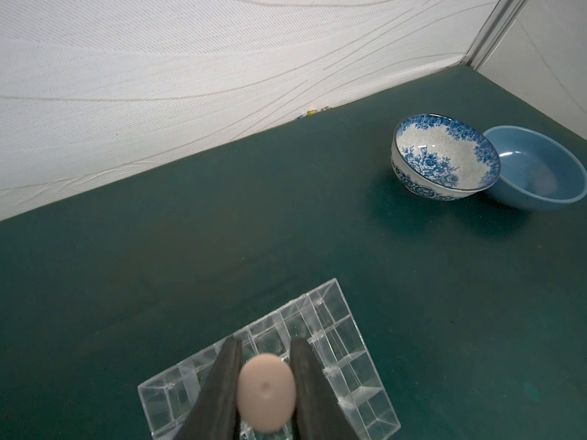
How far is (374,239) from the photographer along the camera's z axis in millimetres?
291

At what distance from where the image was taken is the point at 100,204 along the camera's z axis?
0.890ft

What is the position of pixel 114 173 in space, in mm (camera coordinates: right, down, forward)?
(-230, -56, 291)

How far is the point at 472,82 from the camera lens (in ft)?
1.560

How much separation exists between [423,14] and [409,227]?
0.314 metres

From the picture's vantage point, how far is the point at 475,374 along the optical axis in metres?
0.239

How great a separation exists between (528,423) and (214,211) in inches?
13.11

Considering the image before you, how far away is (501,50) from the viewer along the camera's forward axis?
18.78 inches

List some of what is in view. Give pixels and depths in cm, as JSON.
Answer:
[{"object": "plain blue bowl", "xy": [537, 167], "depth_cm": 34.6}, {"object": "blue-floral bowl", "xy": [444, 156], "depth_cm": 32.3}]

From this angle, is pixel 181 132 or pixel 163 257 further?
pixel 181 132

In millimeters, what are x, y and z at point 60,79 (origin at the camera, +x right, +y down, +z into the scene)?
(-219, -124, 206)

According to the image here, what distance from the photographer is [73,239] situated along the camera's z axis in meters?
0.245

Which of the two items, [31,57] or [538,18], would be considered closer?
[31,57]

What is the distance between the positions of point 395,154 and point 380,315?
0.531ft

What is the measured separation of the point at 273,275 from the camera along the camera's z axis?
0.832ft

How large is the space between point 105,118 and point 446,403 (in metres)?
0.417

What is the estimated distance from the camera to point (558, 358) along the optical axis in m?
0.257

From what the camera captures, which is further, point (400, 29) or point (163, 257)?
point (400, 29)
